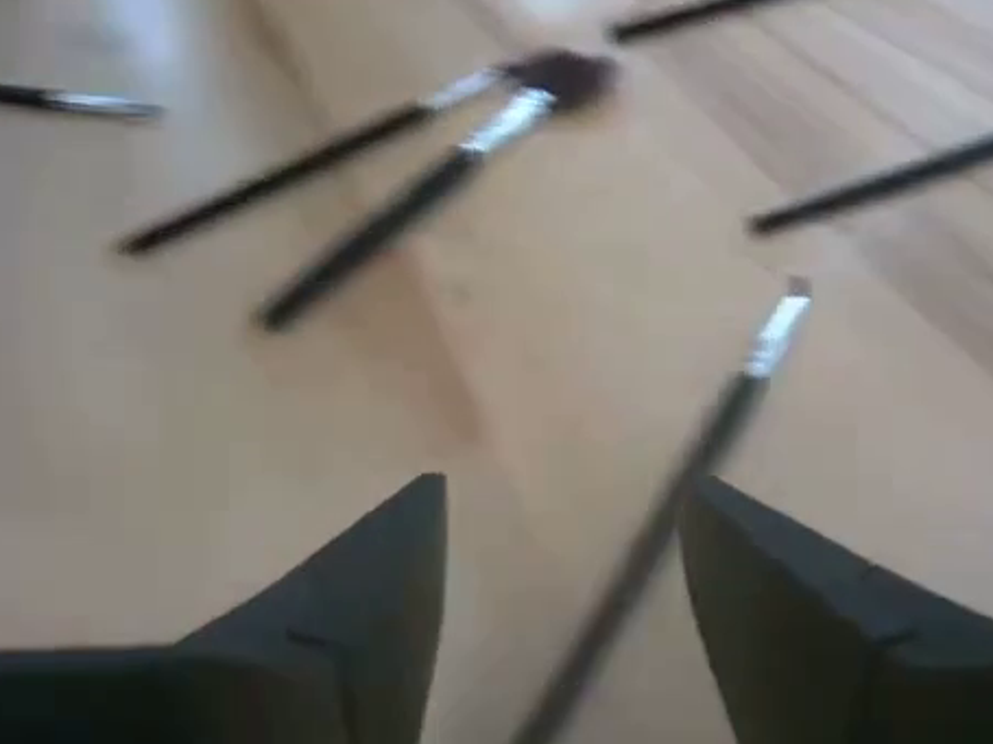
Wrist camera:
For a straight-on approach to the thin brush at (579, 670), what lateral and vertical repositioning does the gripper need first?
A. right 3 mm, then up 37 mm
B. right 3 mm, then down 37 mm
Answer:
B. right 3 mm, then down 37 mm
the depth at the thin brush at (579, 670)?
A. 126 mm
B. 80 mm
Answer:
A. 126 mm
